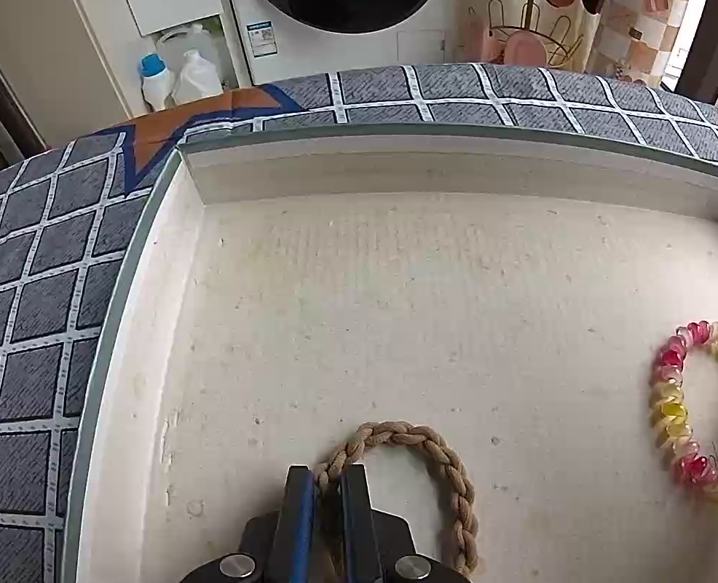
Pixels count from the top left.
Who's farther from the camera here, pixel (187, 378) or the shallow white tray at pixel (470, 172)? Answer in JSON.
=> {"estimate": "shallow white tray at pixel (470, 172)"}
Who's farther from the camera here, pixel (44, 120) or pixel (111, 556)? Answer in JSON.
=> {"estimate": "pixel (44, 120)"}
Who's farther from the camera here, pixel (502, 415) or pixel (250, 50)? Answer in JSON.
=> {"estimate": "pixel (250, 50)"}
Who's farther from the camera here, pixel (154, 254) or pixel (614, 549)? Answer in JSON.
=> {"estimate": "pixel (154, 254)"}
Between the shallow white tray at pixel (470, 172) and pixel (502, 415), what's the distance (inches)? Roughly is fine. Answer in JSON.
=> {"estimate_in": 4}
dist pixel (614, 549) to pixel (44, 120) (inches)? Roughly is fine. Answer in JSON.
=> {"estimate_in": 44}
